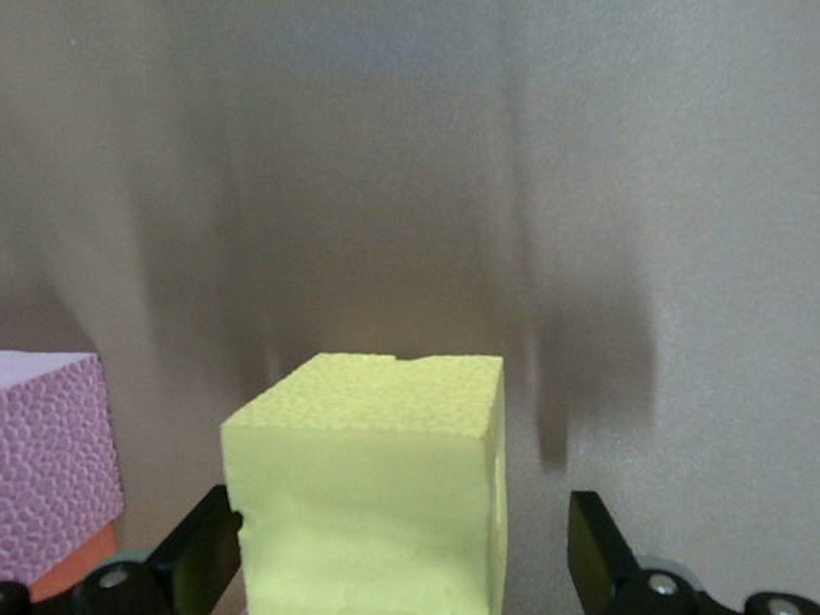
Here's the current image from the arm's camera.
Prompt: Which of the pale pink block located at (49, 460) or the yellow block located at (367, 461) does not have the other one to its right, from the camera's view?
Response: The yellow block.

Prompt: If motion from the yellow block located at (367, 461)'s position to the pale pink block located at (49, 460)'s position continued one more equal step, would it end up to the right or left of the pale pink block located at (49, 460)?
Response: Left.

Prompt: With only the camera's flash as light, would the yellow block located at (367, 461) receive more flash light than the pale pink block located at (49, 460)?
Response: Yes.

